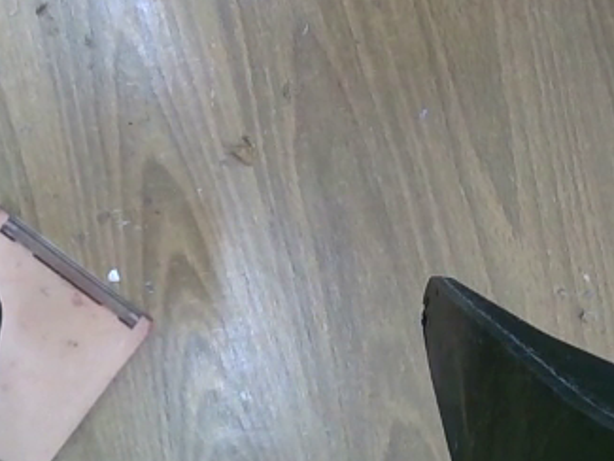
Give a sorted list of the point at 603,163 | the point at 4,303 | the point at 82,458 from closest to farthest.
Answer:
the point at 4,303 → the point at 82,458 → the point at 603,163

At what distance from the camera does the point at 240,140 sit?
10.64 inches

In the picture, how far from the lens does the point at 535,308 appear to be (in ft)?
1.020

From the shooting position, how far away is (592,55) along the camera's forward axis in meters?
0.312

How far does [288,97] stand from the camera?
0.275 metres

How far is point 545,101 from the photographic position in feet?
1.006

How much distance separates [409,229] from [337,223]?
0.029 m

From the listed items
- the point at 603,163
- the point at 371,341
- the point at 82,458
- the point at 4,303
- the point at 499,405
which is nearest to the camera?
the point at 499,405

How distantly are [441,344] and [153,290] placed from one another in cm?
14.7

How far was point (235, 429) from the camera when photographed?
27.6 centimetres

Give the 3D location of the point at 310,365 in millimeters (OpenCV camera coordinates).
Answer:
(1, 51, 283)

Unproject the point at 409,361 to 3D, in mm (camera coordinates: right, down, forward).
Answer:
(39, 51, 295)

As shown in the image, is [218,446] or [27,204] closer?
[27,204]

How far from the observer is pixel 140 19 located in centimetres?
25.7

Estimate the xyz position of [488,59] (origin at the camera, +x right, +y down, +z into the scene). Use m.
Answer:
(0.071, -0.068, 0.298)

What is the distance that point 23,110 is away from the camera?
0.247 meters

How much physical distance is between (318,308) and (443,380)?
0.475 ft

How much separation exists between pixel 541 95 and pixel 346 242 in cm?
10.1

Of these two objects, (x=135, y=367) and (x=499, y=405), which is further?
(x=135, y=367)

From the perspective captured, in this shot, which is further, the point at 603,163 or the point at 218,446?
the point at 603,163

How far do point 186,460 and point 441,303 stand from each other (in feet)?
0.540

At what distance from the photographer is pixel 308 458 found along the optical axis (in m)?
0.285

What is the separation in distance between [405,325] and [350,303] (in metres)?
0.025
